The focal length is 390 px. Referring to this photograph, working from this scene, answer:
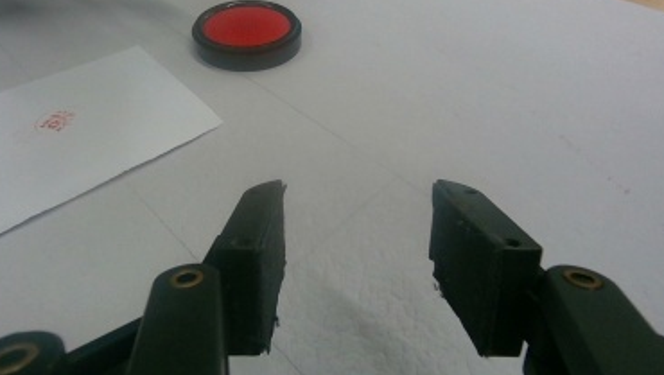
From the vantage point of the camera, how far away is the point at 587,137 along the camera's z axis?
8.13 inches

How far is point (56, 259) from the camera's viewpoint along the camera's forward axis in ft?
0.476

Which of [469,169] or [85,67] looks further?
[85,67]

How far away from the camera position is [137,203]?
0.539ft

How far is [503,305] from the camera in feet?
0.237

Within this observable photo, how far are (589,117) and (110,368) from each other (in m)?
0.247

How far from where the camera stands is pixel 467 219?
3.19 inches

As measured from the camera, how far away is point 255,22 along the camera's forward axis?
0.248m

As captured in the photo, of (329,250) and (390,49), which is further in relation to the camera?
(390,49)

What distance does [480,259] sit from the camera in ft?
0.250

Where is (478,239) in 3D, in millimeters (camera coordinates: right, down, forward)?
(29, 10, 77)

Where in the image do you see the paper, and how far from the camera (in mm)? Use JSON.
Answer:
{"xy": [54, 146], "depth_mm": 184}

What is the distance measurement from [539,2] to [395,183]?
24.1 cm

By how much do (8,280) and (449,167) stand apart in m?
0.186

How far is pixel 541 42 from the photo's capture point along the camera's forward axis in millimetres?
271

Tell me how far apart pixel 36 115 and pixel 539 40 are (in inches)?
12.36

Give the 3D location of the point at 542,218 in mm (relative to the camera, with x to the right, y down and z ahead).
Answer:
(91, 13, 170)

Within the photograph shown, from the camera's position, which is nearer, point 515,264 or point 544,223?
point 515,264
